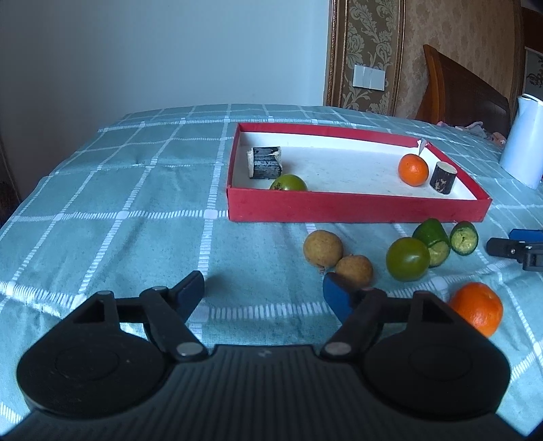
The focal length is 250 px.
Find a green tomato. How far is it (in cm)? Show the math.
Location: (285, 181)
Edge pixels: (273, 181), (304, 182)
Span in the image = √((304 − 273)² + (182 − 181)²) = 31 px
Real span ≈ 2.8 cm
Depth = focal length × real span / span in the image = 250 × 2.8 / 31 = 22.6 cm
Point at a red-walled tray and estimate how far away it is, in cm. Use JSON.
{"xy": [348, 169], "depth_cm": 31.3}
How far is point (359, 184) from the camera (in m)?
0.283
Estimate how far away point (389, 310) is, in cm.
8.4
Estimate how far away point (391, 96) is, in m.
0.925
